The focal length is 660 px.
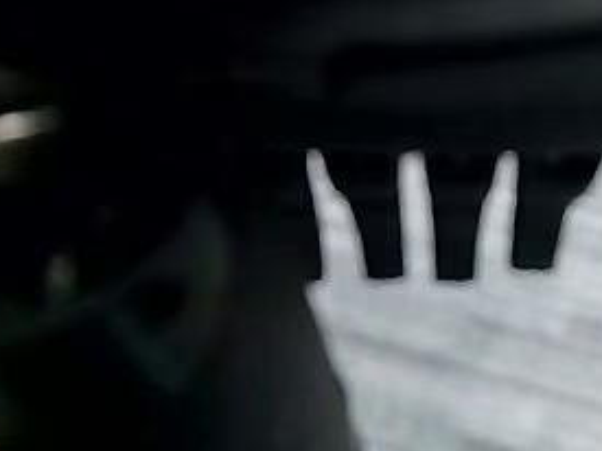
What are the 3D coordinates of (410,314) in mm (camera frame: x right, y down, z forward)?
(93, 75, 554)

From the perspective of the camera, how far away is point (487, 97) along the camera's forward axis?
5.8 cm

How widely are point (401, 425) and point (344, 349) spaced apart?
8.2 cm

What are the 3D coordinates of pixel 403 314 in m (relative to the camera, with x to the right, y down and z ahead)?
(0.087, 0.075, 0.556)

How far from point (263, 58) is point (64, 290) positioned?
27mm

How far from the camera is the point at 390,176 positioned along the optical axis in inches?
3.91

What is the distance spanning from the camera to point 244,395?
0.235 ft

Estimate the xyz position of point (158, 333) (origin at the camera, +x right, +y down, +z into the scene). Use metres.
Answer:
(-0.013, 0.010, 0.066)

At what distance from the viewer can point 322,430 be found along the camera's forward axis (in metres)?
0.081

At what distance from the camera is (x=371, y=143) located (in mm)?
65

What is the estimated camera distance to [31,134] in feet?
0.230

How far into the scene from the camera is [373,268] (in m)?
0.126

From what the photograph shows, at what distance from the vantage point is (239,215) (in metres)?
0.071

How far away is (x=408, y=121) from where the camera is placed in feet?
0.202

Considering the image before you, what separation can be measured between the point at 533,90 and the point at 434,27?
0.011 meters
